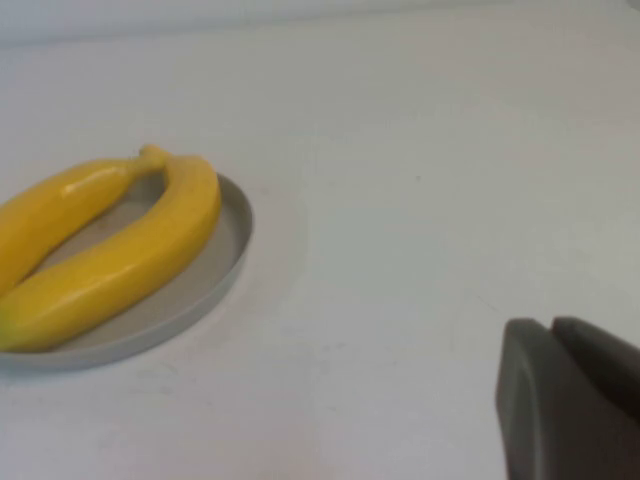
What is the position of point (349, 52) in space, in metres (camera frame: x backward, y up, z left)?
(-0.630, 0.203, -0.040)

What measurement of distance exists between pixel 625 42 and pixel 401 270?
1.418 ft

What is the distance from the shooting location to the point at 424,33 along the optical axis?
662 millimetres

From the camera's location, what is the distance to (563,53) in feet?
1.973

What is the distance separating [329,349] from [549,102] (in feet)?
1.092

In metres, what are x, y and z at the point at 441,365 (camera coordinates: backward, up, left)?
(-0.299, -0.059, -0.064)

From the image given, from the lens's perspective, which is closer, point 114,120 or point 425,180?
point 425,180

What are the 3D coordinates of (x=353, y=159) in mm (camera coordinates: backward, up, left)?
(-461, 67, -32)

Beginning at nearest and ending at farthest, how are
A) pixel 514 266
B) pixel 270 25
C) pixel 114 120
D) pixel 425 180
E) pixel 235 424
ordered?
pixel 235 424 → pixel 514 266 → pixel 425 180 → pixel 114 120 → pixel 270 25

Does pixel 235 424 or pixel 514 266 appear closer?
pixel 235 424

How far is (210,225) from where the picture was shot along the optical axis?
1.214 feet

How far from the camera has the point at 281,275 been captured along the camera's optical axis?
1.180 ft

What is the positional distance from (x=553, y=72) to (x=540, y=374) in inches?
21.28

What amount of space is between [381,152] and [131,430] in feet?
0.921

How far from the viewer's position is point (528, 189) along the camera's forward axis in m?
0.415

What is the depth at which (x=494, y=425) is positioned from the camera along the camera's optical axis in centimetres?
27.1

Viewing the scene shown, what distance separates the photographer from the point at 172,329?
0.326 m

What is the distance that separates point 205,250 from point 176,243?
3.5 cm

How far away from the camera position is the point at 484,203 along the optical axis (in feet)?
1.328

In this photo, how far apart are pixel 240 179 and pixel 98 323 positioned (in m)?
0.165

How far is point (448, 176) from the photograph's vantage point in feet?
1.423

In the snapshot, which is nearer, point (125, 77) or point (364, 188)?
point (364, 188)

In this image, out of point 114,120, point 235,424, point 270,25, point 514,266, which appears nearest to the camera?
point 235,424
